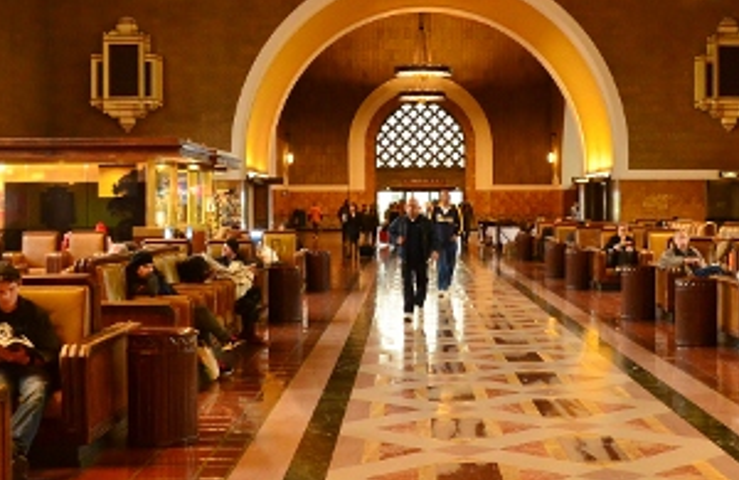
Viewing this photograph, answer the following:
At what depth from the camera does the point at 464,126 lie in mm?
38079

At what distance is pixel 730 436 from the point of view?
22.2ft

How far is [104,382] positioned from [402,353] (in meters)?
4.62

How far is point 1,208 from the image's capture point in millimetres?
17539

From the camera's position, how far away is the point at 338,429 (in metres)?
7.25

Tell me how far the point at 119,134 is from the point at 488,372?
53.2ft

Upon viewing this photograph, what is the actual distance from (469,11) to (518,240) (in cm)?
517

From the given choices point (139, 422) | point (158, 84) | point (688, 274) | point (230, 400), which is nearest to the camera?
point (139, 422)

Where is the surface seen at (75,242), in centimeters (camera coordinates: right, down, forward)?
(-297, 2, 1305)

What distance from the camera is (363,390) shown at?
877 cm

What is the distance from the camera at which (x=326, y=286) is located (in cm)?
1873

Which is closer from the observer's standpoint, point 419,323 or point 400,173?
point 419,323

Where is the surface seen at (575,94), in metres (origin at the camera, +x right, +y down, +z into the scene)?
(4.56, -3.22, 27.71)

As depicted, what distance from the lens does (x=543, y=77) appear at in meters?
36.7

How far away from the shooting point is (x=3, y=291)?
6184mm

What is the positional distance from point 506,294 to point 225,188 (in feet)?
27.0

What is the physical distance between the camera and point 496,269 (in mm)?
23520

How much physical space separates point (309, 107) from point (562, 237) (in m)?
16.1

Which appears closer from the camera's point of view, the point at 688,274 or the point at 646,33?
the point at 688,274

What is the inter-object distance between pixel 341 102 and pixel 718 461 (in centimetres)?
3147

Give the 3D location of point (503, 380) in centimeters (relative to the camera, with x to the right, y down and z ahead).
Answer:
(98, 102, 914)

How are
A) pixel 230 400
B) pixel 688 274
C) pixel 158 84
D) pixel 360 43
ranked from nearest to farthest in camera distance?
pixel 230 400 → pixel 688 274 → pixel 158 84 → pixel 360 43
